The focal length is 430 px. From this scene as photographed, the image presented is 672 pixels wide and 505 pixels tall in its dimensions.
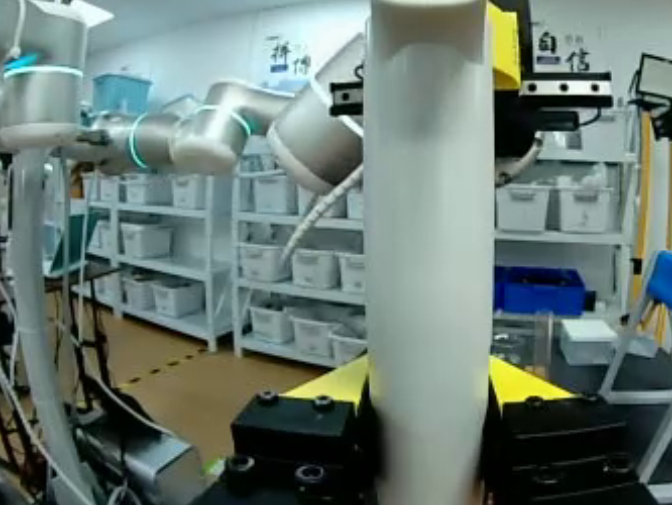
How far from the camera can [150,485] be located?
39.33 inches

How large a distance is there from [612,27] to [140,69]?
13.927ft

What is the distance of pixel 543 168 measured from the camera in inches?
88.70

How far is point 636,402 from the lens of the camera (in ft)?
1.805

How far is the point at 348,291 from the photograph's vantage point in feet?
8.006

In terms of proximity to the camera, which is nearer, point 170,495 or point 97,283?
point 170,495

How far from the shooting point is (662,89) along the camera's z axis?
1.439 meters

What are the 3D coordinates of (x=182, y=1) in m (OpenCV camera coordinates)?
(-1.415, -2.013, 2.986)

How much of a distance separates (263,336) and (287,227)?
0.818m

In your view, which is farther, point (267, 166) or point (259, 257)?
point (267, 166)

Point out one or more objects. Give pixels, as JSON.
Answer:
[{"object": "pipette", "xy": [426, 198]}]

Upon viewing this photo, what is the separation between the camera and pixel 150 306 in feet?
10.846

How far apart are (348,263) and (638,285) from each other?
1549 millimetres

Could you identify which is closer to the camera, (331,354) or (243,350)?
(331,354)

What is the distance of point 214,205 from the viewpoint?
2950 millimetres

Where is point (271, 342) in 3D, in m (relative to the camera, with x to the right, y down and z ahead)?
(-0.441, 0.592, 2.773)

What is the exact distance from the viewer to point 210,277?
2832mm

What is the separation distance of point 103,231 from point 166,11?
1.987m
